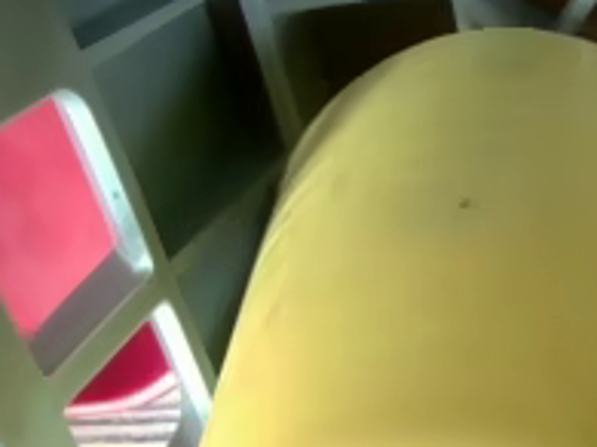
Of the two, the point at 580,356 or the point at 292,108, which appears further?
the point at 292,108

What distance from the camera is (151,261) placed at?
147 millimetres

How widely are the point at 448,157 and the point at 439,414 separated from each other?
0.04 meters

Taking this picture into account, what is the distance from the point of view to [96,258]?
0.757ft

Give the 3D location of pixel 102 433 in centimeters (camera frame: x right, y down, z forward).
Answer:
(-4.7, 5.3, 25.9)

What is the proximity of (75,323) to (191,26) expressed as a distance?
0.06 meters

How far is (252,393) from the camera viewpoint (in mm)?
96

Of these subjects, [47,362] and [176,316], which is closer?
[47,362]

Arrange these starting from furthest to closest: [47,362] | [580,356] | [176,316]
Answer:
[176,316], [47,362], [580,356]

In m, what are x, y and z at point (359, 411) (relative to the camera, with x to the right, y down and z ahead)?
(0.005, 0.016, 0.082)

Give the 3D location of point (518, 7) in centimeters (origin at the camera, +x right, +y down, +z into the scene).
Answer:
(3.6, -3.6, 16.4)

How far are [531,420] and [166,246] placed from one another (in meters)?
0.08

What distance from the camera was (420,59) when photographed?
134mm

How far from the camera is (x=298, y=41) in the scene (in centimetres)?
17.9

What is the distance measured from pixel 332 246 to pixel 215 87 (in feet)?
0.25

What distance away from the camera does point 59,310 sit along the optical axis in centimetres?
13.5

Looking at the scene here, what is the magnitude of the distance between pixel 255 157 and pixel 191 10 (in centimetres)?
2.6

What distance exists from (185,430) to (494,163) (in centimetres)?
7.2

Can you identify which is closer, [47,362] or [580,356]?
[580,356]

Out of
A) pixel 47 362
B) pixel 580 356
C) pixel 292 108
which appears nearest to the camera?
pixel 580 356

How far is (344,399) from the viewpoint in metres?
0.09

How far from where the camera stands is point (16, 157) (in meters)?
0.23

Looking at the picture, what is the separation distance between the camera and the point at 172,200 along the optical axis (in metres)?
0.16
